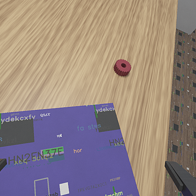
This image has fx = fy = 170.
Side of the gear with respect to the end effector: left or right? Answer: right
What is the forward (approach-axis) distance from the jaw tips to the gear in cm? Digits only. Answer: 31.1
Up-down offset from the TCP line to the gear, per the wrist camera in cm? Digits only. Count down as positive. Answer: -4.0
